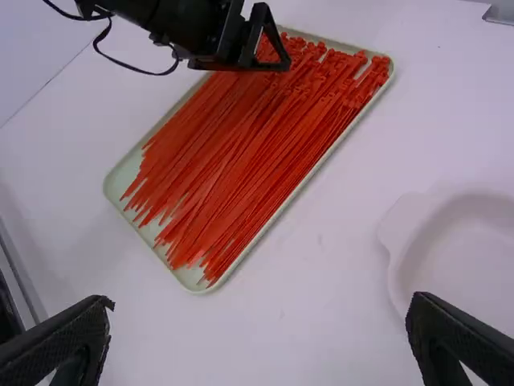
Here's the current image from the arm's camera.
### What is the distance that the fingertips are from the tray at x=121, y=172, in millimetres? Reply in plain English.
Right now, the tray at x=121, y=172 is 429 mm from the gripper tips.

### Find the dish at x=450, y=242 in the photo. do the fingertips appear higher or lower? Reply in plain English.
In the photo, the fingertips appear lower than the dish at x=450, y=242.

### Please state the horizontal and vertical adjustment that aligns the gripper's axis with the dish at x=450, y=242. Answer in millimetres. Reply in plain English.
Aligning the claw with the dish at x=450, y=242 in the gripper's frame takes 173 mm right and 88 mm down.

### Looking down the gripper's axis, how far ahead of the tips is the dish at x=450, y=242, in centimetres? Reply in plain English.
The remaining forward travel before the fingers are even with the dish at x=450, y=242 is 16.7 cm.

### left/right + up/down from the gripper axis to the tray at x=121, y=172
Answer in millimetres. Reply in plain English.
The alignment correction needed for the tray at x=121, y=172 in the end effector's frame is 205 mm left and 98 mm down.

